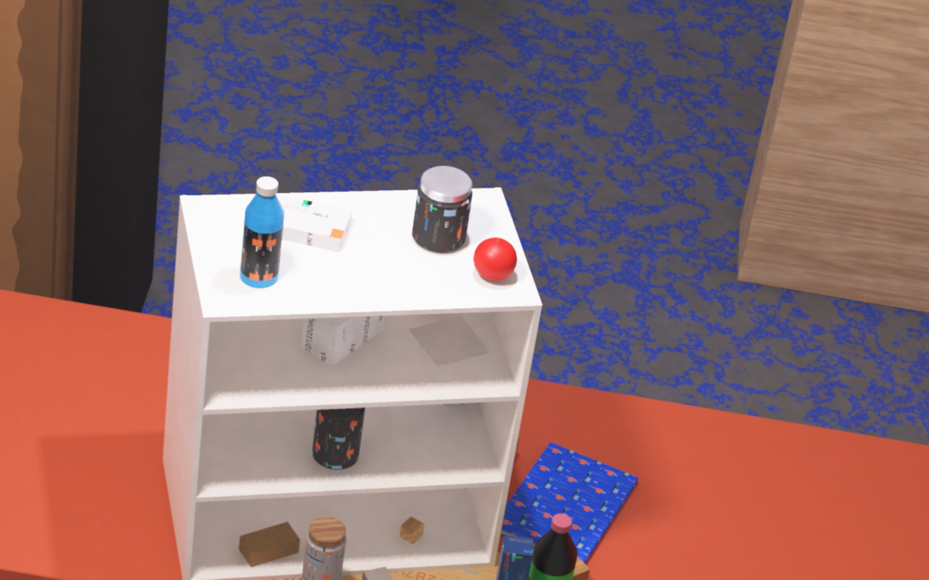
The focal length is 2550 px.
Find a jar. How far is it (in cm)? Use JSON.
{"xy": [324, 549], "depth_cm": 393.8}
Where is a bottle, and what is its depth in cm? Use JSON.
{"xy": [554, 552], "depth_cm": 393.1}
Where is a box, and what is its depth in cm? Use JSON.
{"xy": [269, 544], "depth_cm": 405.0}
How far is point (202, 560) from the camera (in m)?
4.047
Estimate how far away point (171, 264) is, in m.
5.677
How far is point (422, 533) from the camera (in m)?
4.147
